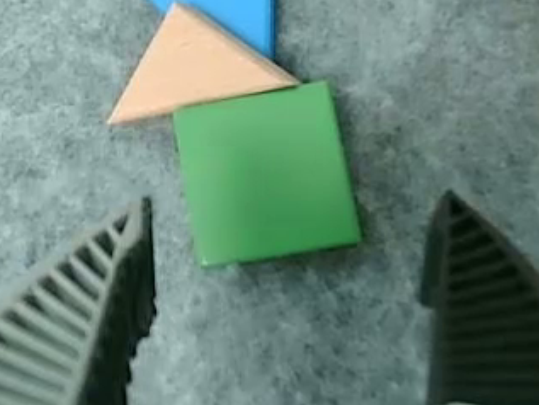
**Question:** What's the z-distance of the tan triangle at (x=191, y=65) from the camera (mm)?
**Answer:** The range from the camera to the tan triangle at (x=191, y=65) is 156 millimeters.

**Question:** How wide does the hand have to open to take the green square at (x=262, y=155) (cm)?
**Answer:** The width of the green square at (x=262, y=155) is 3.1 centimeters.

